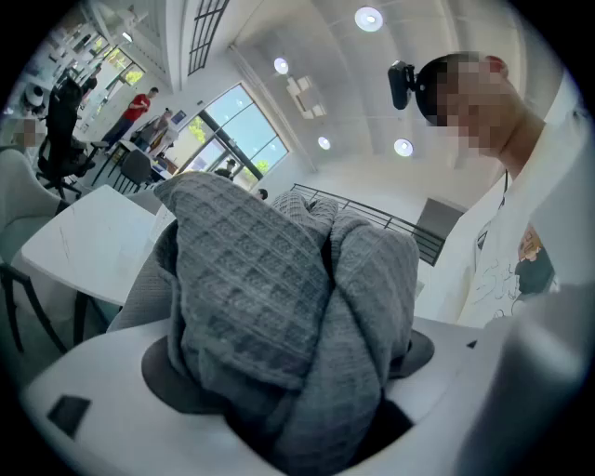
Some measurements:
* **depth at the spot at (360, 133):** 431.0cm
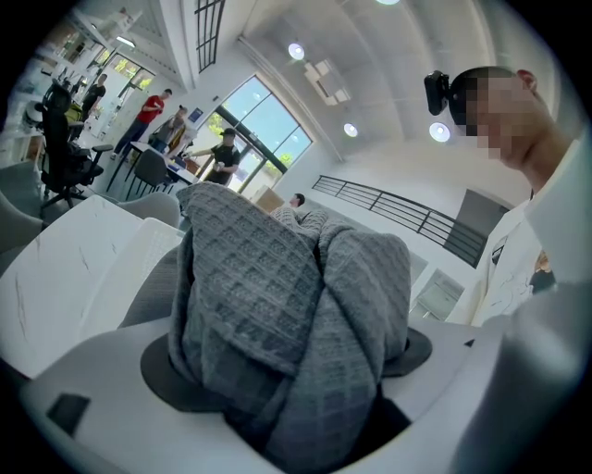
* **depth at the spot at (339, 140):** 527.2cm
